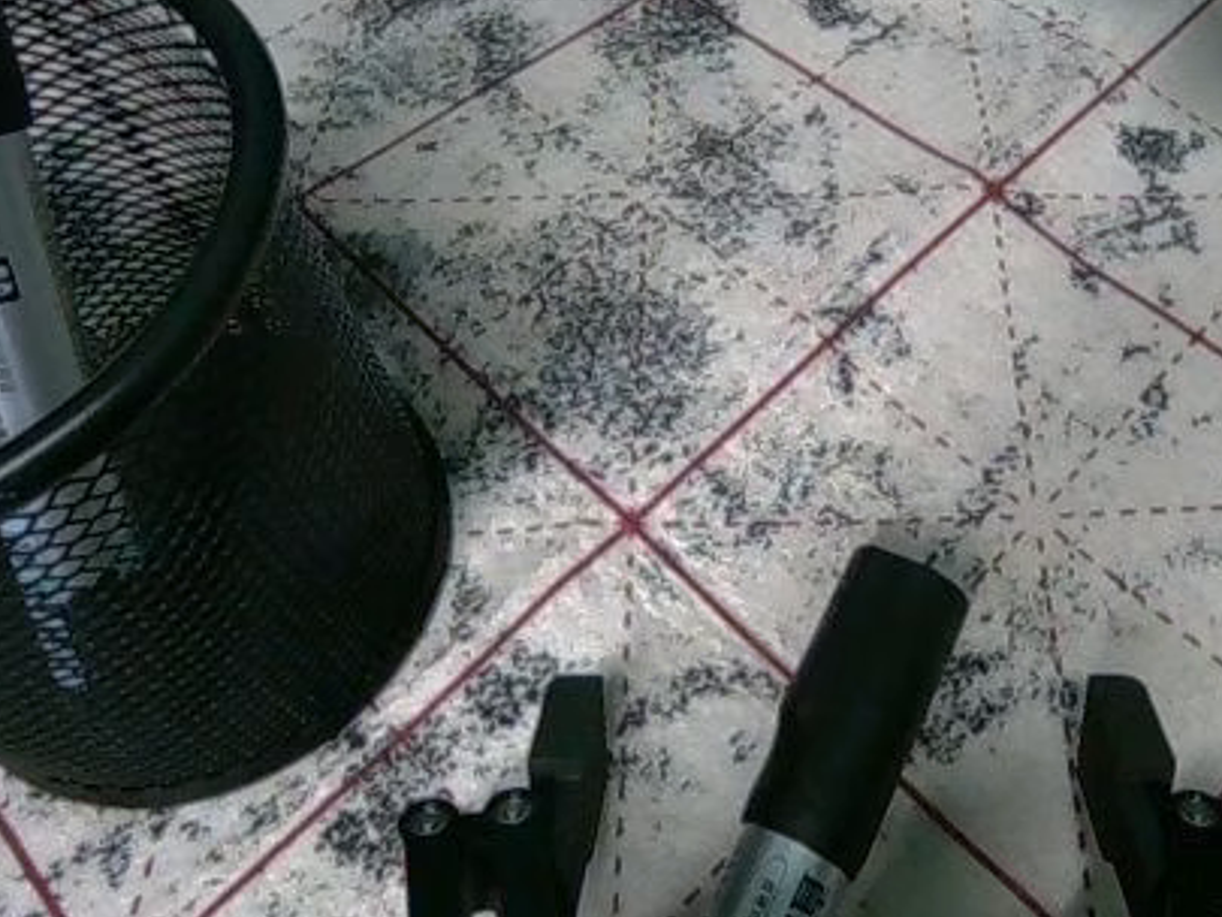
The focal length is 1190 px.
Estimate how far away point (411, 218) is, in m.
0.238
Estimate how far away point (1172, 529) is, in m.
0.204
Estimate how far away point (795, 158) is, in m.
0.248
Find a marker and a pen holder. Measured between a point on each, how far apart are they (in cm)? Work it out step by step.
Marker: at (840, 764), depth ≈ 16.7 cm
Pen holder: at (122, 517), depth ≈ 12.2 cm
Difference in the image plane ≈ 8.7 cm
Depth difference = 16.7 - 12.2 = 4.5 cm
Straight-line distance = √(difference in the image plane² + depth difference²) = √(8.7² + 4.5²) = 9.8 cm
